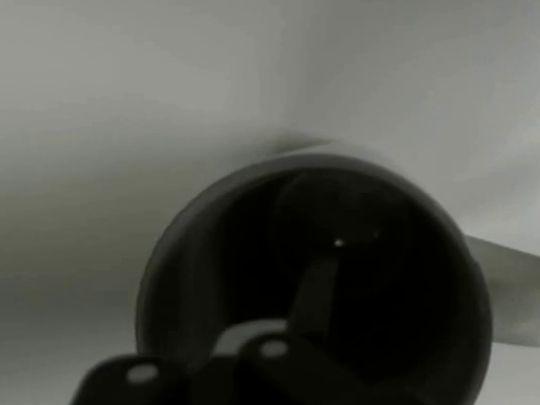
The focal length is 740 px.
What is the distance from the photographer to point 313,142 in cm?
29.3

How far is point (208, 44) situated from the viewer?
292 mm

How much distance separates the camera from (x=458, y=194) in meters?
0.29

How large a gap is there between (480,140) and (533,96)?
0.03 meters

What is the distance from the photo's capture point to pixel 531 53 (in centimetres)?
27.5

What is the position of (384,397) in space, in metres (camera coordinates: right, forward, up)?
(0.015, 0.096, -0.025)

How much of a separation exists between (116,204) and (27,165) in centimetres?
3.6

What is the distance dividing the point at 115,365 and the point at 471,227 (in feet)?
0.67

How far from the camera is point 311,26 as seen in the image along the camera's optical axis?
0.29 meters

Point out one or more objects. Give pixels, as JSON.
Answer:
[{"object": "mug", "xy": [404, 295]}]

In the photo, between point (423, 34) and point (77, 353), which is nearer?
point (423, 34)

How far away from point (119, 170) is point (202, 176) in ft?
0.10

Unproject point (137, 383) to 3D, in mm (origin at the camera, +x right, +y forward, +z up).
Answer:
(-18, 111, -25)

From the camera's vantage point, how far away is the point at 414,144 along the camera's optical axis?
0.29 meters

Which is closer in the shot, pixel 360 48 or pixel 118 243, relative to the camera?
pixel 360 48

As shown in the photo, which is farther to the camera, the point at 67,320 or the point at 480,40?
the point at 67,320

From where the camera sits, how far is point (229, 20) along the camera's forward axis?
0.29m

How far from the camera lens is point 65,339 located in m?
0.32
